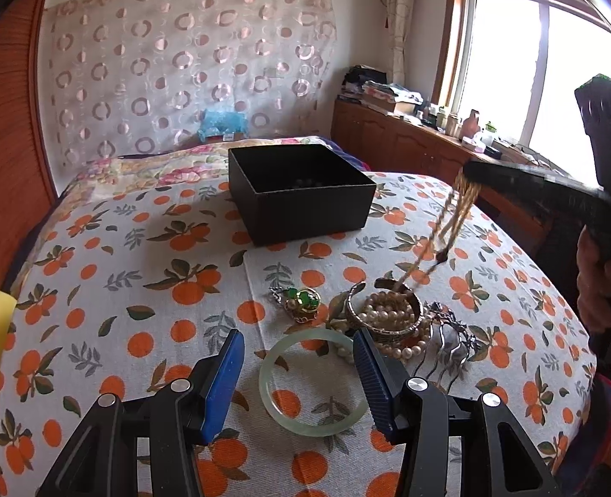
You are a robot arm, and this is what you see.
Estimate the distance that separates the spot at pixel (351, 51) and the orange-print cloth seen at (130, 299). Give it in centimetres. No need to be exact.
248 cm
How far is the orange-print cloth seen at (130, 299) from me, looking through this camera, in centimetres? No need to be exact.
18 cm
Could you figure out which of the cluttered wooden cabinet seen at (407, 137) and the metal cuff seen at (418, 309) is farther away?
the cluttered wooden cabinet
Please give distance of the metal cuff seen at (418, 309) from the spot at pixel (370, 294). Give it in centimetres. No need to be exact.
4 cm
Tell me whether the green brooch seen at (305, 302) is closer to the camera than the black box seen at (309, 211).
yes
is the silver hair comb seen at (449, 352) closer than 10 cm to the camera
no
What distance separates the spot at pixel (351, 51) from the camera, in centimetres? No need to be exact.
180 cm
